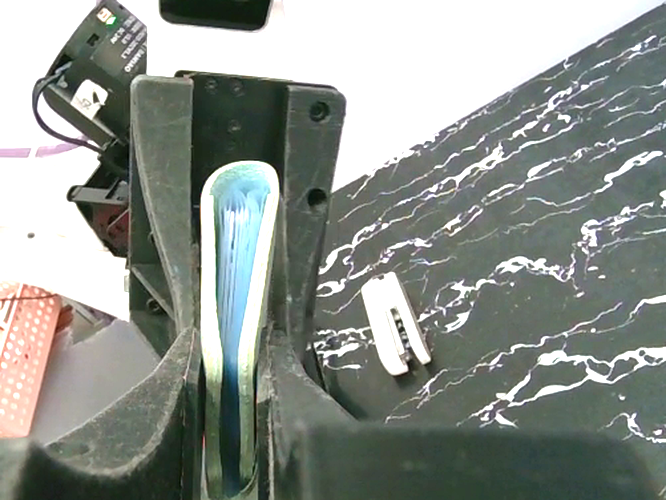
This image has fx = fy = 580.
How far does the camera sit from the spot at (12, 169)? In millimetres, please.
389
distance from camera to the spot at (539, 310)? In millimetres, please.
508
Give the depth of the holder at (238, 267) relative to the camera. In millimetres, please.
140
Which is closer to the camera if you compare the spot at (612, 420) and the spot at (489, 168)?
spot at (612, 420)
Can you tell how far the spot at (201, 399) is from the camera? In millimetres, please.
116
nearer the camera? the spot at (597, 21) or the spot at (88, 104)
spot at (88, 104)
